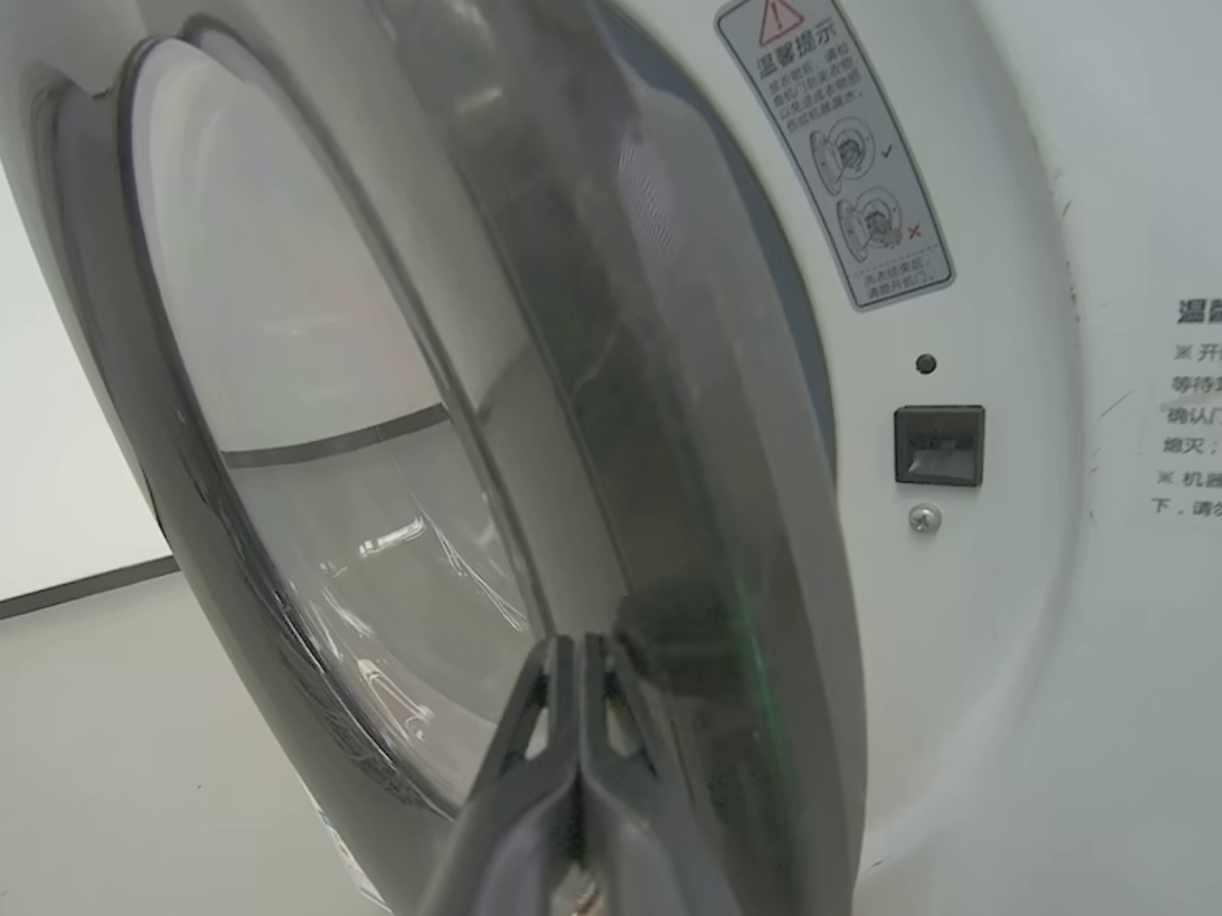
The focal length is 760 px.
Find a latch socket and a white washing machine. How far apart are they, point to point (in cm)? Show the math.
Latch socket: pixel (937, 443), depth ≈ 20.8 cm
White washing machine: pixel (1190, 674), depth ≈ 17.6 cm
Gap across the image ≈ 7.4 cm
Depth gap = 20.8 - 17.6 = 3.2 cm
Distance = sqrt(gap across the image^2 + depth gap^2) = sqrt(7.4^2 + 3.2^2) = 8.1 cm
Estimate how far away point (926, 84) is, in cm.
16.9
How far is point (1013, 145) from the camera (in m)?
0.160
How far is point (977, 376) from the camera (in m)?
0.195
